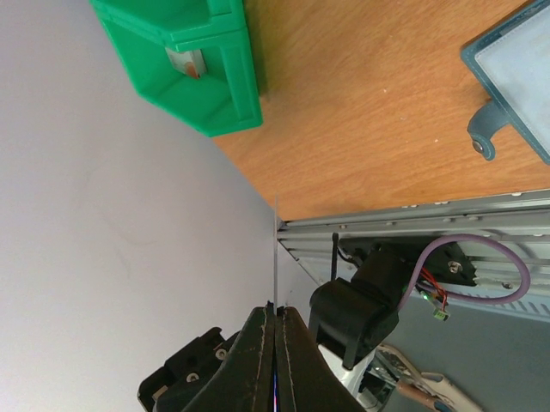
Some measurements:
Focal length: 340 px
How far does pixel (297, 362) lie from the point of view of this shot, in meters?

Roughly 0.064 meters from the viewpoint.

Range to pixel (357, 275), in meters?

I'd say 0.424 meters.

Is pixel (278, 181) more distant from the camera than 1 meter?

no

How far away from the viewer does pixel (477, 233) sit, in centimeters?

Pixel (477, 233) sits about 33.1 centimeters away.

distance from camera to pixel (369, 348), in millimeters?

375 millimeters from the camera.

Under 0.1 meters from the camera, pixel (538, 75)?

no

